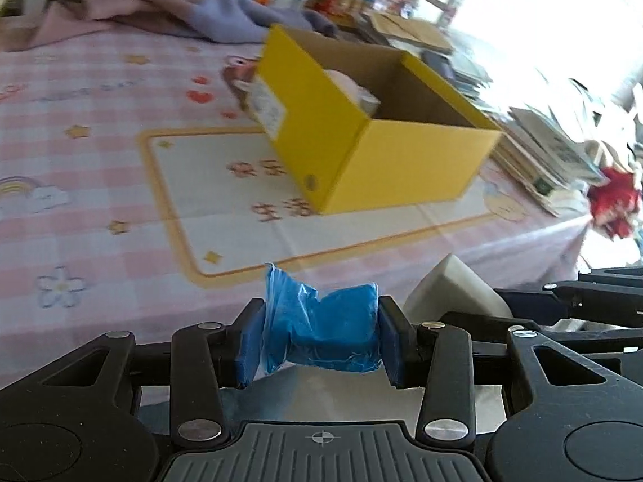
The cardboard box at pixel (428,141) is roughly 0.31 m across.
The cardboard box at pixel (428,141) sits 0.43 m from the camera.
